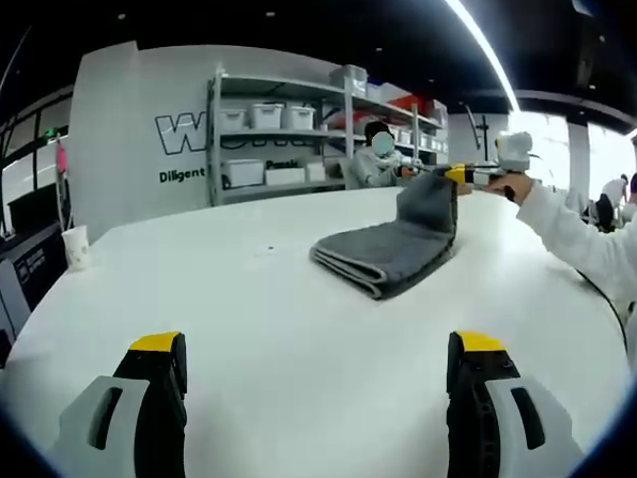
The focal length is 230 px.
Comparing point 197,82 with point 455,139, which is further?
point 455,139

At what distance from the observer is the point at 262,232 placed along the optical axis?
0.505 meters

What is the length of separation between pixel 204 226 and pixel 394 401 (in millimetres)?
617

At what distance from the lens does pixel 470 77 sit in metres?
2.709

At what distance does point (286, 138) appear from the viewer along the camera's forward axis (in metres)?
2.661

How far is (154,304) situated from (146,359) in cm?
20.5

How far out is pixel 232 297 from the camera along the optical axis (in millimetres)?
251

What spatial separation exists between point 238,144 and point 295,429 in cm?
271.2

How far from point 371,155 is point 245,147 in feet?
4.987

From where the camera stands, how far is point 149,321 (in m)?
0.187

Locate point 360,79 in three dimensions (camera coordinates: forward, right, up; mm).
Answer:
(2395, 559, 2074)

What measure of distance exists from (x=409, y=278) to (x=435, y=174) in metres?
0.251

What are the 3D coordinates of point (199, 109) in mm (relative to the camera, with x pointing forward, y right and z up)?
(1970, -1325, 1437)

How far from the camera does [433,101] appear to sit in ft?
13.305

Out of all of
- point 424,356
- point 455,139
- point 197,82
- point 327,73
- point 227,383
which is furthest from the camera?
point 455,139

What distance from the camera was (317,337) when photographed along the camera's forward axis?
19.0cm

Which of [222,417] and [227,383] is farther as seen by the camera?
[227,383]

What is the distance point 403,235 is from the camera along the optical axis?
1.337 feet

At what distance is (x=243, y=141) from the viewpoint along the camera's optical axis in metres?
2.375

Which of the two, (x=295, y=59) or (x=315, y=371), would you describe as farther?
(x=295, y=59)

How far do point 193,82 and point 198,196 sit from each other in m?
1.356

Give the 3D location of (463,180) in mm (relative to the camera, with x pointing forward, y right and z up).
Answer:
(361, 279, 112)

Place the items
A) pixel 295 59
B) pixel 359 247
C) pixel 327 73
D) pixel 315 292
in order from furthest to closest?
pixel 327 73 → pixel 295 59 → pixel 359 247 → pixel 315 292
